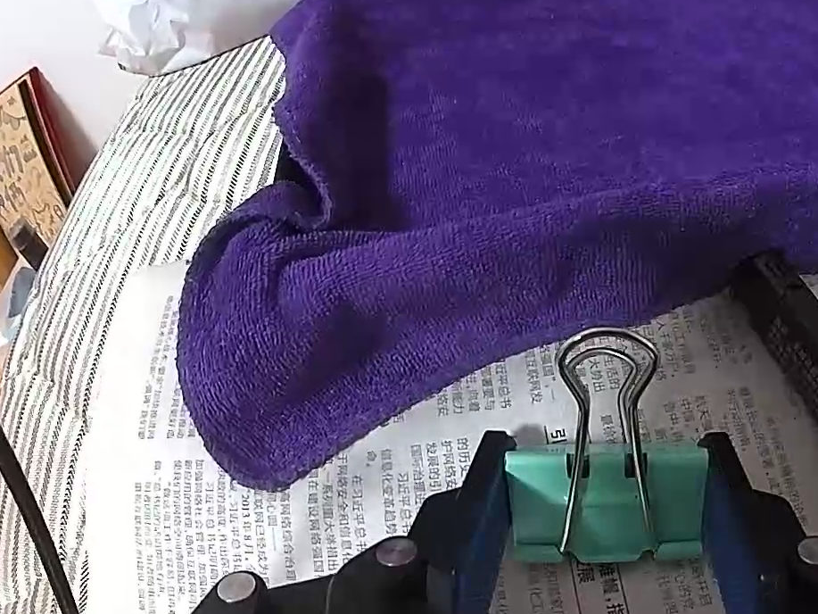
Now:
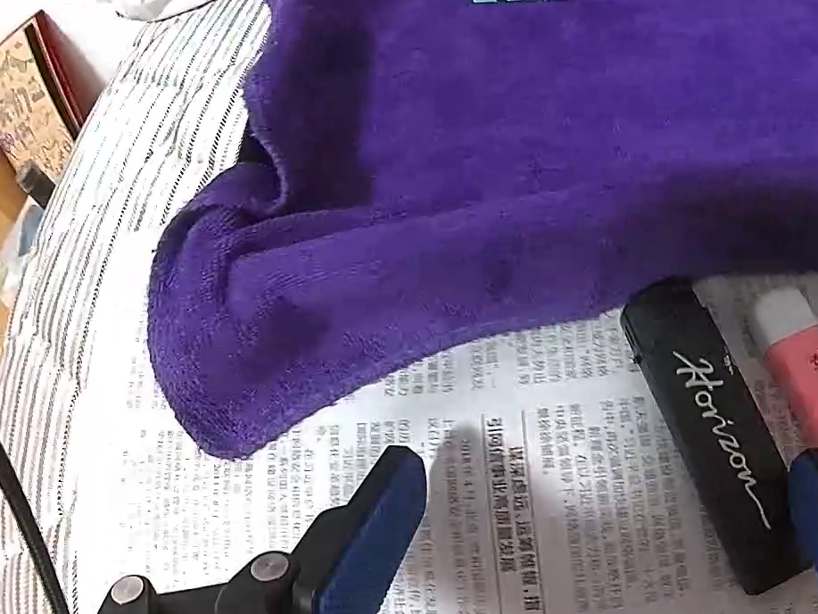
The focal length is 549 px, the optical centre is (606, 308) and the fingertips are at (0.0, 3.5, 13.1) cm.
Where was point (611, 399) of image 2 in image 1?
[672, 400]
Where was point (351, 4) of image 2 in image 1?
[369, 49]
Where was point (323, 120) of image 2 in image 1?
[357, 151]
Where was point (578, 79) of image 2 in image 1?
[600, 114]
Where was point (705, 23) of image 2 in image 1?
[713, 61]
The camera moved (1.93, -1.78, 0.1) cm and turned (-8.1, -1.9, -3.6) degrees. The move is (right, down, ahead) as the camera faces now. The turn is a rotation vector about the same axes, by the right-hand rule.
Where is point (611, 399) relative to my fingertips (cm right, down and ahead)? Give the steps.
Same point in image 1: (672, 400)
Lens distortion: small
Without the rotation = (672, 400) rotated by (8.1, 1.9, 3.6) degrees = (686, 326)
Parallax in x = 686 − 611 = 75 px
Pixels from centre = 686 − 606 = 80 px
Depth = (focal length × move right − pixels from centre × move ahead) / parallax = (549 × 1.93 − 80 × 0.1) / 75 = (1059.57 − 8) / 75 = 1051.57 / 75 = 14.0 cm
Right of the camera = (x − centre x) × depth / focal length = (611 − 606) × 14.0 / 549 = 0.1 cm
Down from the camera = (y − centre y) × depth / focal length = (399 − 308) × 14.0 / 549 = 2.3 cm
Offset = (right, down, depth) − fingertips = (0.1, 2.3, 14.0) − (0.0, 3.5, 13.1) = (0.1, -1.2, 0.9) cm
Between the fingers? maybe
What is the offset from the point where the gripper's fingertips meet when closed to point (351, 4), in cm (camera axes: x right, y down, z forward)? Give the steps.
Same point in image 1: (369, 49)
Lens distortion: too large to triangulate
Depth by eye ≈ 19.1 cm
Right of the camera ≈ -11.0 cm
Down from the camera ≈ -13.1 cm
Offset = (right, down, depth) − fingertips = (-11.0, -13.1, 19.1) − (0.0, 3.5, 13.1) = (-11.0, -16.6, 6.0) cm
Between the fingers? no
